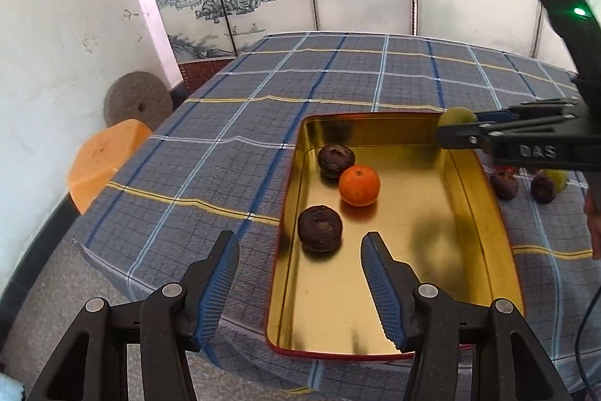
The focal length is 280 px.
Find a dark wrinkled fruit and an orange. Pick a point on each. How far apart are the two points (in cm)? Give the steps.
Dark wrinkled fruit: pixel (318, 224), depth ~ 22.2 cm
Orange: pixel (360, 183), depth ~ 24.4 cm
Gap across the image ~ 5.1 cm
Depth gap = 24.4 - 22.2 = 2.2 cm
Total distance = sqrt(gap across the image**2 + depth gap**2) = sqrt(5.1**2 + 2.2**2) = 5.6 cm
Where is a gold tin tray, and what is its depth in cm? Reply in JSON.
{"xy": [437, 218], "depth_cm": 23.6}
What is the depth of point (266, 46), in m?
0.64
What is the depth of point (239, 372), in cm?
19.6
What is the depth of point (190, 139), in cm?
39.0
